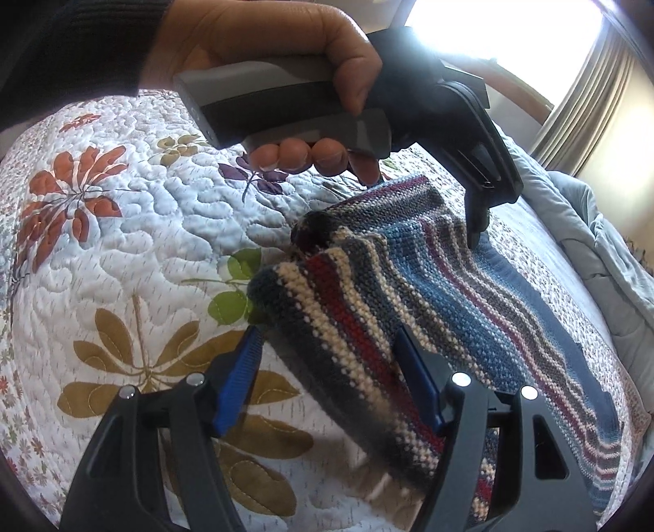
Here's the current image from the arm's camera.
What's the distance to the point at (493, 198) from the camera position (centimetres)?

about 13 cm

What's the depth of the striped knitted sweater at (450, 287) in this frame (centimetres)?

about 16 cm

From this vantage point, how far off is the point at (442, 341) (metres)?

about 0.13 m

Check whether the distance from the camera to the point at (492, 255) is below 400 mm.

yes

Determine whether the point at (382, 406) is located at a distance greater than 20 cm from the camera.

no

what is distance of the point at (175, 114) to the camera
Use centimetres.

about 24 cm

